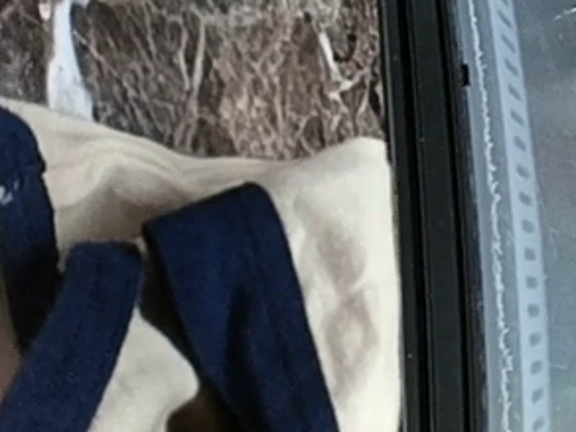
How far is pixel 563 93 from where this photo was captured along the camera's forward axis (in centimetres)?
35.2

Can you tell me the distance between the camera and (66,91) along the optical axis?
8.9 centimetres

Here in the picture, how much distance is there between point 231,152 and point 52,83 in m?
0.038

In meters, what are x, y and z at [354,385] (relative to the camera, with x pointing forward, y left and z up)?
(0.076, -0.007, -0.020)

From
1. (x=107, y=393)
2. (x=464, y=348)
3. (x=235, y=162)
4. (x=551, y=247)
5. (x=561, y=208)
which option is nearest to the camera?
(x=107, y=393)

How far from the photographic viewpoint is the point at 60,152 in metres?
0.079

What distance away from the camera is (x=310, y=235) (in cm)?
8.0

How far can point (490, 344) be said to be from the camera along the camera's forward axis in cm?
20.7

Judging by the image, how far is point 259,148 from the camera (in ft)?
0.407

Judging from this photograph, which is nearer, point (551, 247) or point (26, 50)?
point (26, 50)

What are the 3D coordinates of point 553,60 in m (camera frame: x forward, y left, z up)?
(0.342, -0.145, 0.082)

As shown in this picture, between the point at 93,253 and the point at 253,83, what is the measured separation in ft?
0.204

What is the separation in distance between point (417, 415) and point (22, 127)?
0.129m

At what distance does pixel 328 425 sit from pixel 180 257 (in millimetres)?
25

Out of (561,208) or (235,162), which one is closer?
(235,162)

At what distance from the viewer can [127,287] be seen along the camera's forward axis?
7.1 centimetres

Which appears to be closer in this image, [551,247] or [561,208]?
[551,247]

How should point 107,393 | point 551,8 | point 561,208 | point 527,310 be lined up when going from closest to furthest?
point 107,393 < point 527,310 < point 561,208 < point 551,8

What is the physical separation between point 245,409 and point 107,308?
1.9 cm

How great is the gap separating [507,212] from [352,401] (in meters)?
0.174

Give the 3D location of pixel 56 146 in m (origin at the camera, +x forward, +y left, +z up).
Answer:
(0.079, 0.028, 0.008)

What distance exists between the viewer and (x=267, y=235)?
3.03 inches

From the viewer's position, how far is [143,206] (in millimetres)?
86
